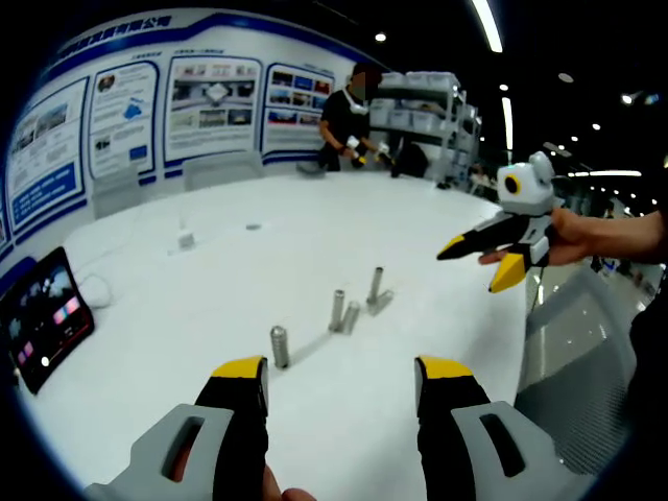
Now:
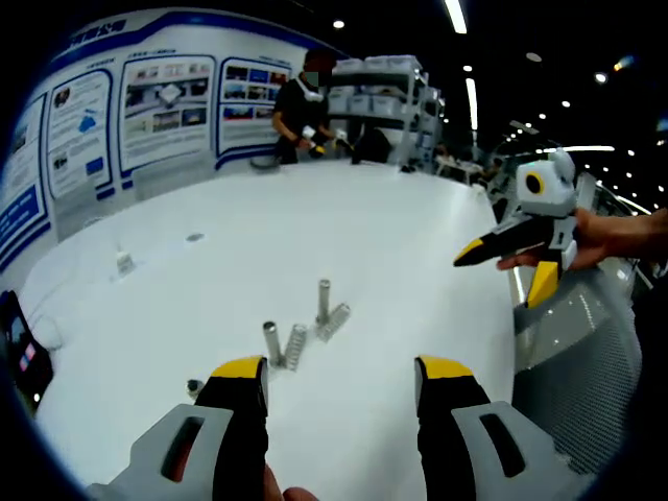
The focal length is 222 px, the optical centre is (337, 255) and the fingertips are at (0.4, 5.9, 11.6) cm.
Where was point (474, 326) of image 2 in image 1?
[490, 326]
